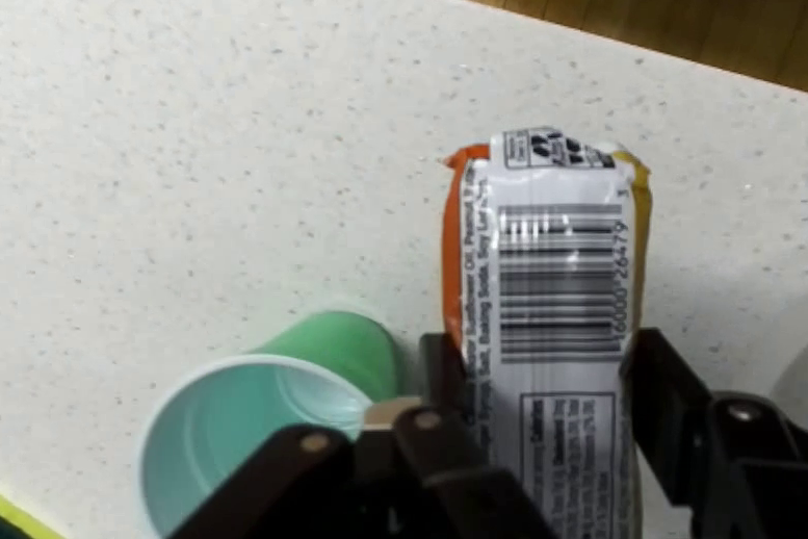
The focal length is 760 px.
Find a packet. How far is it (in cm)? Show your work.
Position in the image: (547, 213)
Edges: (452, 337), (630, 342)
Size in the image = sqrt((630 - 452)**2 + (342 - 337)**2) = 178 px
Physical size ~ 3.8 cm
Distance = focal length * physical size / size in the image = 760 * 3.8 / 178 = 16.2 cm
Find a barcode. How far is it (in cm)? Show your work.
Position in the image: (561, 288)
Edges: (562, 205), (562, 361)
Size in the image = 361 - 205 = 156 px
Physical size ~ 3.3 cm
Distance = focal length * physical size / size in the image = 760 * 3.3 / 156 = 16.1 cm
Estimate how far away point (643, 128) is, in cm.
31.8
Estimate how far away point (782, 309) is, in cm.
33.0
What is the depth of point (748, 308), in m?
0.331
